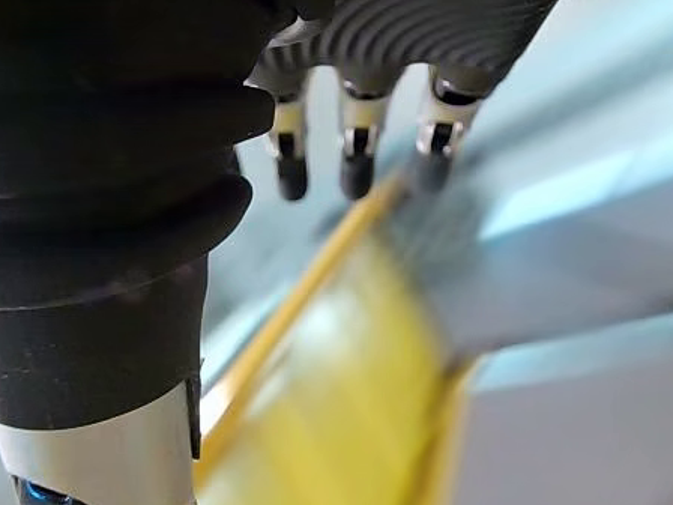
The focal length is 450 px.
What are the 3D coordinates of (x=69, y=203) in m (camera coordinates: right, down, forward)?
(-0.030, -0.006, 0.050)

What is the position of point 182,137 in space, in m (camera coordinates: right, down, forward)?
(-0.018, -0.014, 0.053)

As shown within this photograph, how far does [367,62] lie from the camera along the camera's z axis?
10.9 centimetres

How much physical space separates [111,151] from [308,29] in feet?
0.142

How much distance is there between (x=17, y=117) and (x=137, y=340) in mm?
31

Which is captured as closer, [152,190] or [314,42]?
[152,190]

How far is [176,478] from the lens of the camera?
2.85 inches

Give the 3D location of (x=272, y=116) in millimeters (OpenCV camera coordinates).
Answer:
(-11, -23, 76)

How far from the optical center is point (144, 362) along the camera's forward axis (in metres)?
0.061

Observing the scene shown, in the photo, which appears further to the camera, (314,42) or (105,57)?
(314,42)

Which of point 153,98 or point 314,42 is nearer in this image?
point 153,98

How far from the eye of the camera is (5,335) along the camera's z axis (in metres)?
0.052

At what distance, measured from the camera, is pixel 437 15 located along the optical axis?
88 mm

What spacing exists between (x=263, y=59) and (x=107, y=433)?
0.082 meters

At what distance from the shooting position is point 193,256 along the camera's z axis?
0.061m

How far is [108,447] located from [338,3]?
0.261ft

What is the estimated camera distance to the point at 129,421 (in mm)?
62

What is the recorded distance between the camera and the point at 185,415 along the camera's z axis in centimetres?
7.1

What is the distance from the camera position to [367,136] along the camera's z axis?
16.7 centimetres
